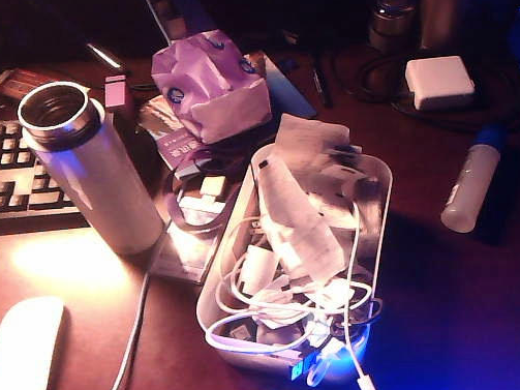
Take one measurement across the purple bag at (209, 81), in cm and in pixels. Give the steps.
Actual size ≈ 14.1 cm
Edge pixels: (180, 39), (244, 131)
Size in pixels = √((244 - 180)² + (131 - 39)²) = 112 px
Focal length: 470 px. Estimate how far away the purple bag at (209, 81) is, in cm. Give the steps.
Depth = focal length × actual size / size in pixels = 470 × 14.1 / 112 = 59.2 cm
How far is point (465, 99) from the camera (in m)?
0.640
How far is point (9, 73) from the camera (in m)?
0.657
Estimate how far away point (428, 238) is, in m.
0.539
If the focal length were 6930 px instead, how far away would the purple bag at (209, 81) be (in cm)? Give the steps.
Depth = focal length × actual size / size in pixels = 6930 × 14.1 / 112 = 872.4 cm
